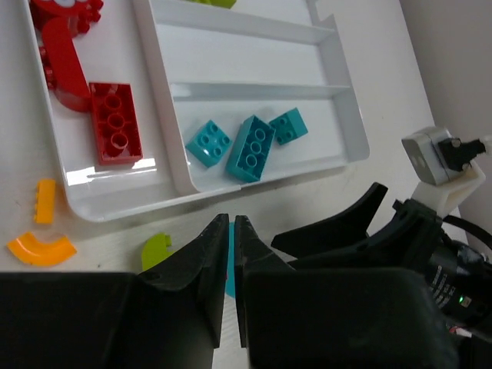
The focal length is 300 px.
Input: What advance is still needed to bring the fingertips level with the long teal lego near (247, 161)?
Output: 136 millimeters
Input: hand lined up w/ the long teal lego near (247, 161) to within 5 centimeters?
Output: Nope
